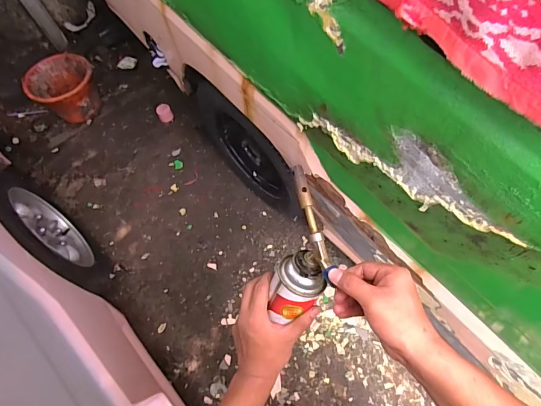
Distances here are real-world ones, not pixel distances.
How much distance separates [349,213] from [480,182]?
0.393 m

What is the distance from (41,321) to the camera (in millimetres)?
708

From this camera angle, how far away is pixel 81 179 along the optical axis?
1.568 metres

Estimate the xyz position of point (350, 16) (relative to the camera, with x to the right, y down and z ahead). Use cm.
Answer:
(10.4, -24.2, 48.2)

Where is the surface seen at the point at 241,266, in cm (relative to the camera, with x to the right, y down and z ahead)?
(-10.8, 23.9, 139.8)

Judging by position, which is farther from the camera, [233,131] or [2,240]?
[233,131]

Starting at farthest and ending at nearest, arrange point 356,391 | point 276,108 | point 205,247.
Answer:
point 205,247 > point 356,391 > point 276,108

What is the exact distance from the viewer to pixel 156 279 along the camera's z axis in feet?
4.606

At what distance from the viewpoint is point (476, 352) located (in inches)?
32.39

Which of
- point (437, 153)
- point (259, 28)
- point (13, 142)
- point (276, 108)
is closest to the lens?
point (437, 153)

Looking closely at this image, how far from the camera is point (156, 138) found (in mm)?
1624

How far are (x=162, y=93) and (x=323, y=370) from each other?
4.424 ft

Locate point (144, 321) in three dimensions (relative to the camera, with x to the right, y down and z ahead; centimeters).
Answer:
(-44.5, 42.2, 134.2)

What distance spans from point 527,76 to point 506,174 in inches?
5.23

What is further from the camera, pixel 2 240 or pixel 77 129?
pixel 77 129

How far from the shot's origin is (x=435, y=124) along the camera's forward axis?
47.5 centimetres

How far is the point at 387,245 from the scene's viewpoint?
0.817 metres

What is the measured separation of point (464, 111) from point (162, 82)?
1549mm

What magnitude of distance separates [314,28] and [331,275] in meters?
0.354

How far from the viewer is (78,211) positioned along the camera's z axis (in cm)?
151.8

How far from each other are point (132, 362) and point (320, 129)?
0.749 meters

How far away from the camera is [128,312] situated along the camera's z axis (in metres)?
1.367

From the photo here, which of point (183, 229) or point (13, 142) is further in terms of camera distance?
point (13, 142)
